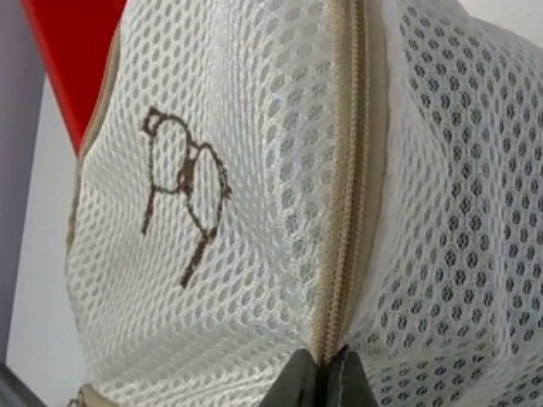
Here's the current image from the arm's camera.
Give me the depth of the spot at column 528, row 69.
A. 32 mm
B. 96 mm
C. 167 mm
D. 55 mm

C

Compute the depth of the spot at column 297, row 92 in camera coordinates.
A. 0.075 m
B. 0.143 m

B

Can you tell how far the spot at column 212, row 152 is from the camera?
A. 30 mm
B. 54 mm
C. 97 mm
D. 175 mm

D

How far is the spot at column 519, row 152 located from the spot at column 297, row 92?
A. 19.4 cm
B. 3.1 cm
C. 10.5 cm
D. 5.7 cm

D

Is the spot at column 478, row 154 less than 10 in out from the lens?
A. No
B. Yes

B

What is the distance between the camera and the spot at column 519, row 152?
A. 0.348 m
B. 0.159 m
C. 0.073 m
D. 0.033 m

B

